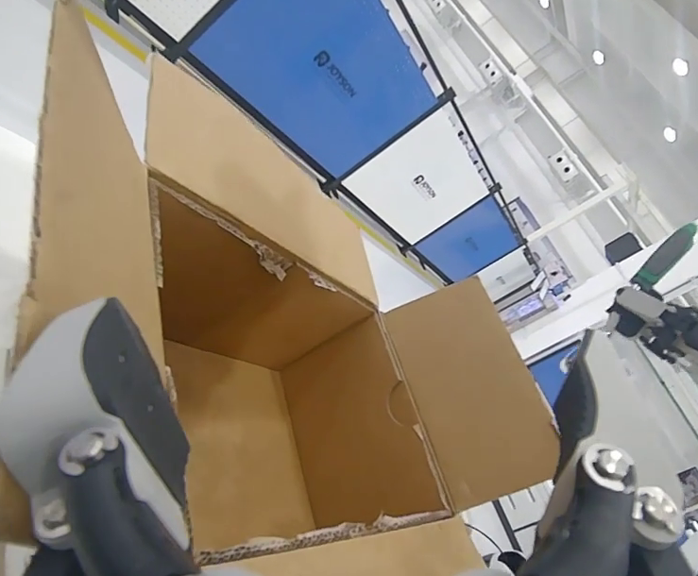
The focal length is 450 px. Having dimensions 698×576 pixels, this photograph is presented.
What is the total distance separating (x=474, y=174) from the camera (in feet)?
12.780

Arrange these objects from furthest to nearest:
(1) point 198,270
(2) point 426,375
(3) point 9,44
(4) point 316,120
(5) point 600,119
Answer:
1. (5) point 600,119
2. (4) point 316,120
3. (3) point 9,44
4. (2) point 426,375
5. (1) point 198,270

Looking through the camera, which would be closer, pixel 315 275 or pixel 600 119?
pixel 315 275

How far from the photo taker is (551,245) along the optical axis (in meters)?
6.333

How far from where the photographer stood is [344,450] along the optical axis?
1.534 feet

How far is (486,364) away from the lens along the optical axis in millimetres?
423

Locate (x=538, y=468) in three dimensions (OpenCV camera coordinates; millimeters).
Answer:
(161, 153, 370)

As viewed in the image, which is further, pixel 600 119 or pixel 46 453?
pixel 600 119

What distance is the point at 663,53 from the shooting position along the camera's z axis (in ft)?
18.553

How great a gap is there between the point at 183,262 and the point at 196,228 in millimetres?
38

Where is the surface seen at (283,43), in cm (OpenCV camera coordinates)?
(-35.3, -131.9, 247.8)

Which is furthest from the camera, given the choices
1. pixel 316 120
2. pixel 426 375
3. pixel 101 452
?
pixel 316 120

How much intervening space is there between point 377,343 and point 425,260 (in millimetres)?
4342

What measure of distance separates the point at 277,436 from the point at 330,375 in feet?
0.292

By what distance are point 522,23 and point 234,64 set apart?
608.3 cm

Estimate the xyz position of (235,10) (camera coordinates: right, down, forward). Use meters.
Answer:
(-0.561, -1.367, 2.255)

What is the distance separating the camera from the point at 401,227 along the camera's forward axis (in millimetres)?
4209

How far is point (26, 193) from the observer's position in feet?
1.313

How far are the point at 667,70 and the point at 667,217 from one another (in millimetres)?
1876

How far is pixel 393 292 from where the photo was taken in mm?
3611

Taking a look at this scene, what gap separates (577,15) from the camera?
20.245ft

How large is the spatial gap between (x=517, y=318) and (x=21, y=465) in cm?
641.5

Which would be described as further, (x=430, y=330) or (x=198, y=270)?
(x=430, y=330)
